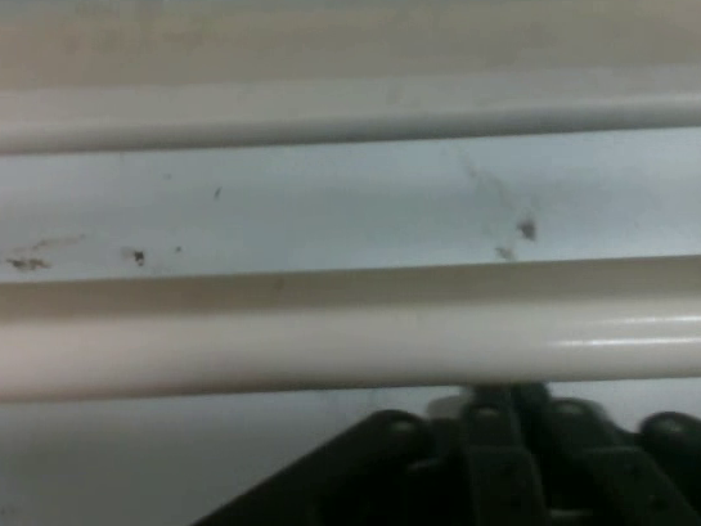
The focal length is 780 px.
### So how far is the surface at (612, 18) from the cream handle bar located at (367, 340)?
6.1 cm

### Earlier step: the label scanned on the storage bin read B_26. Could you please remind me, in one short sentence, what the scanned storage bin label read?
The storage bin label read B_26.

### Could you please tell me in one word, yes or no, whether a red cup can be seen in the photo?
No

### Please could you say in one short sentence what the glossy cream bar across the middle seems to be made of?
It seems to be made of smooth plastic or painted metal.

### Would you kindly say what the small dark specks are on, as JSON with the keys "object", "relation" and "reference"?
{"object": "small dark specks", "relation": "on", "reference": "white surface between the cream bars"}

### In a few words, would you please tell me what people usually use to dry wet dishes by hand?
A tea towel

